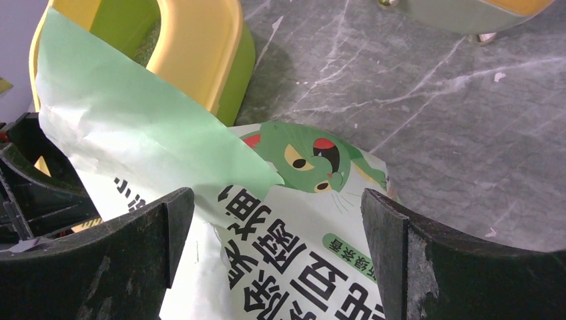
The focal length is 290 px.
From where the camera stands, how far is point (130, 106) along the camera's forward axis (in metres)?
0.152

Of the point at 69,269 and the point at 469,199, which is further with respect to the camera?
the point at 469,199

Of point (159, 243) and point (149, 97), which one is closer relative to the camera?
point (159, 243)

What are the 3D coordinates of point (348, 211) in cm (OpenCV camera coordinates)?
(4.2, 3.6, 20.1)

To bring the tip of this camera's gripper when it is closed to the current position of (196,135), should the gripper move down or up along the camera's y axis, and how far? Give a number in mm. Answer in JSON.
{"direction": "up", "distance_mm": 32}

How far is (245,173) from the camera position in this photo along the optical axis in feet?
0.577

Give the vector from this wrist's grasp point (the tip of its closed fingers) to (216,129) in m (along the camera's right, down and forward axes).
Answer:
(-0.034, -0.035, 0.011)

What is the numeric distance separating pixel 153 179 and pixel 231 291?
77mm

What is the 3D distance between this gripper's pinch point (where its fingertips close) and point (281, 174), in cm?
6.0

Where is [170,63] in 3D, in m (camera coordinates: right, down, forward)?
(-0.110, -0.089, 0.270)

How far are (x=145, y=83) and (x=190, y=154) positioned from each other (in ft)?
0.142

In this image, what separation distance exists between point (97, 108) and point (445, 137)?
291 millimetres

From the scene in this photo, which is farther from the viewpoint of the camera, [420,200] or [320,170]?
[420,200]

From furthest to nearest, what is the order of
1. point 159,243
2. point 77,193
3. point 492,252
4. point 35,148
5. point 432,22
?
point 35,148 → point 77,193 → point 432,22 → point 159,243 → point 492,252

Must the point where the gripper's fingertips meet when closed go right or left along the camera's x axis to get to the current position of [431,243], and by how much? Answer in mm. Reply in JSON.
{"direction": "right", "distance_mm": 45}

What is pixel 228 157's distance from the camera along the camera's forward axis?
6.59 inches

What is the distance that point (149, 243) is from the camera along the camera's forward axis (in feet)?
0.343

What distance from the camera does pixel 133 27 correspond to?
16.98 inches

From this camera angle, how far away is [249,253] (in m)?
0.173

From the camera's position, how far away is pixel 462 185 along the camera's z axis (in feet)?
0.905

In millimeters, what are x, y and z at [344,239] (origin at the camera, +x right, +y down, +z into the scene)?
(37, 53, 190)

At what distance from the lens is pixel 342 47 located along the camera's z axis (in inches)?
13.49

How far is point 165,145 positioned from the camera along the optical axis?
6.20 inches

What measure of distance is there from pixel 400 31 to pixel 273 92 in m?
0.163

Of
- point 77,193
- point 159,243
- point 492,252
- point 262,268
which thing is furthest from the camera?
point 77,193

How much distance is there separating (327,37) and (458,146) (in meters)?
0.194

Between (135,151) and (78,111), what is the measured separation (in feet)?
0.115
